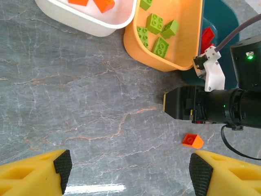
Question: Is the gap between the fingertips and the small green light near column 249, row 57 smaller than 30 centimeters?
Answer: Yes.

